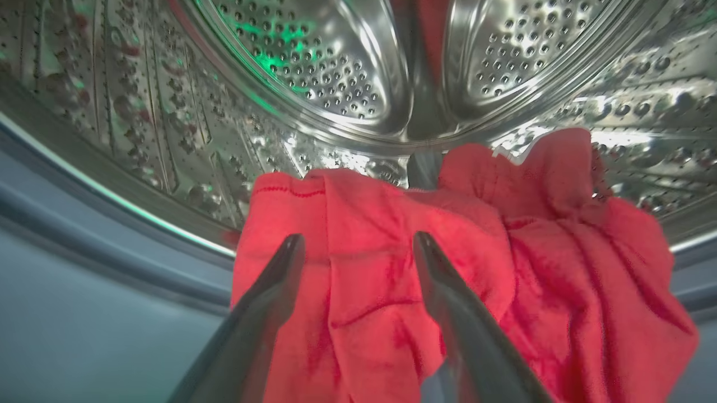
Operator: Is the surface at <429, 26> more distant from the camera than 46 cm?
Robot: no
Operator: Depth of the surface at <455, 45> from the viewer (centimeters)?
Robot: about 28.5 cm
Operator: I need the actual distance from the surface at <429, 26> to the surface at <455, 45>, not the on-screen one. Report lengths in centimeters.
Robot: about 3.4 cm
